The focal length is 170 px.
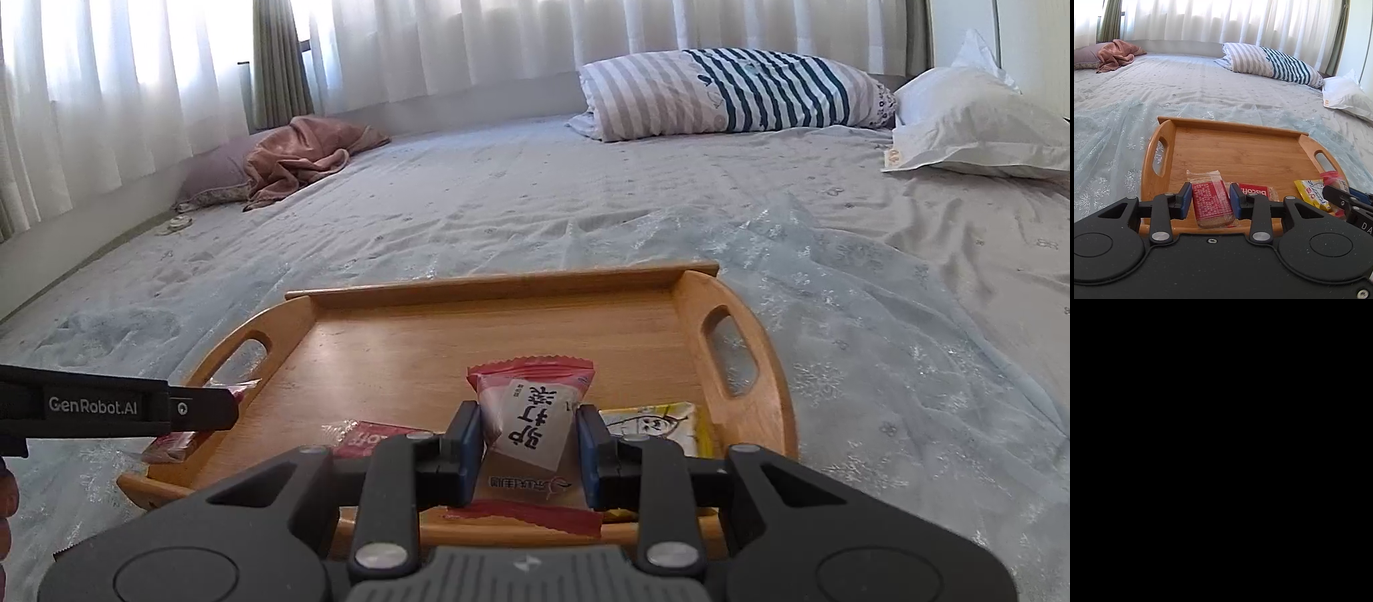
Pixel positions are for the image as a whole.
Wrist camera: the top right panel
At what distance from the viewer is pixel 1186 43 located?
52.27 inches

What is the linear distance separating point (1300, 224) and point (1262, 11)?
68.32 inches

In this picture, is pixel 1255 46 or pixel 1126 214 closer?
pixel 1126 214

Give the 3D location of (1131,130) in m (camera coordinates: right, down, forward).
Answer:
(-0.183, -0.037, 0.310)

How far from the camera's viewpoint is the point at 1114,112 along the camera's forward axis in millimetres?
335

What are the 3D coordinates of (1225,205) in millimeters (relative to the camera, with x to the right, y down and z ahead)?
(2, 47, 139)

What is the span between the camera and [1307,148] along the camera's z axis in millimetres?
379

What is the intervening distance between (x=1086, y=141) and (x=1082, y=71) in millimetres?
866

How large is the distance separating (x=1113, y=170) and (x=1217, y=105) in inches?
13.99

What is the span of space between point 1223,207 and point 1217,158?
166 millimetres

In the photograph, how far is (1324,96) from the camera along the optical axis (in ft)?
3.411

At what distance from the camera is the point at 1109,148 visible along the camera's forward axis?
254mm

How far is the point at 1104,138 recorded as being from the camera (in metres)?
0.266

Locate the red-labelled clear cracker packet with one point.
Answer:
[1210,202]

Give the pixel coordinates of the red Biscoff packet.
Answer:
[1253,189]

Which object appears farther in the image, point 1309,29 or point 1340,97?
point 1309,29

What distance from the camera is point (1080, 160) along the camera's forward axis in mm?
211

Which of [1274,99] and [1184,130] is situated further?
[1274,99]

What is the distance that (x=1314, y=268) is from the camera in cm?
4.1
